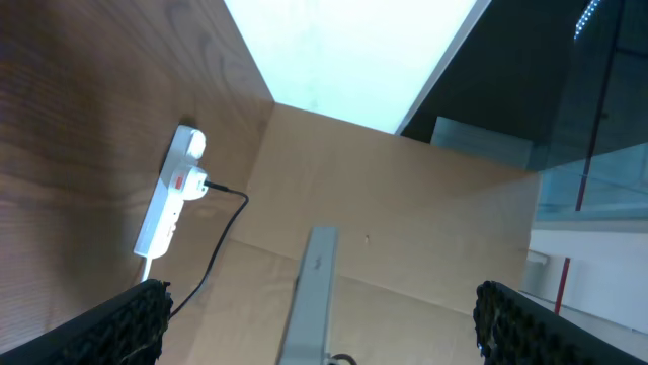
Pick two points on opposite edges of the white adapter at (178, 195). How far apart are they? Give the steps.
True size ≈ 20.5 cm
Opposite edges: (155, 258), (201, 133)
Size in pixels = sqrt((201 - 155)^2 + (258 - 133)^2) = 133 px
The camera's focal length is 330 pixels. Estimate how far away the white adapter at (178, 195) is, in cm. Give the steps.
Depth = focal length * true size / size in pixels = 330 * 20.5 / 133 = 50.9 cm
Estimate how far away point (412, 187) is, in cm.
89.0
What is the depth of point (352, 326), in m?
0.840
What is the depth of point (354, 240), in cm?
87.6
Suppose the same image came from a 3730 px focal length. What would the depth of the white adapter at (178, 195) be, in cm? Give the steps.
Depth = focal length * true size / size in pixels = 3730 * 20.5 / 133 = 574.9 cm
